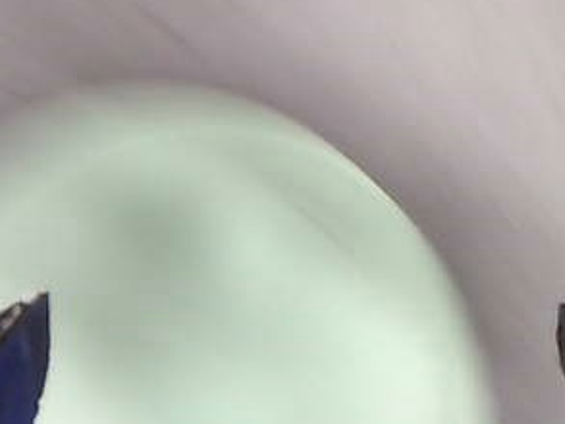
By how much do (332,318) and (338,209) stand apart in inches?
1.39

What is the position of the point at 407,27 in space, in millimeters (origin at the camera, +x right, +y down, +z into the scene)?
(44, -65, 302)

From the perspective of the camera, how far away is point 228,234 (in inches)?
11.72

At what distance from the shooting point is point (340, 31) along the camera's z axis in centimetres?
30.9

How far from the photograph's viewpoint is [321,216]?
0.288 metres

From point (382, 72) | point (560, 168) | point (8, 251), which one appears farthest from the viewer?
point (8, 251)

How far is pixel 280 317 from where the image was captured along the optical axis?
0.946 ft

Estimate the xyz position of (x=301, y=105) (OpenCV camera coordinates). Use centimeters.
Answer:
(0.7, -3.8, 30.6)

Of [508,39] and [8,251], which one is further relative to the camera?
[8,251]

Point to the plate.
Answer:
[176,332]

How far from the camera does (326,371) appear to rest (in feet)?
0.924

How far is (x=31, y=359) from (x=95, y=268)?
20.1 centimetres

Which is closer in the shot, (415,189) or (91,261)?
(415,189)

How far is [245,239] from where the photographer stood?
296mm

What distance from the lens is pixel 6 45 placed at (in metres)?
0.348

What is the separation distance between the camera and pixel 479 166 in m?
0.285

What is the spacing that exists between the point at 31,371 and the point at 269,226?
0.185m

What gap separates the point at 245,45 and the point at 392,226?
90mm
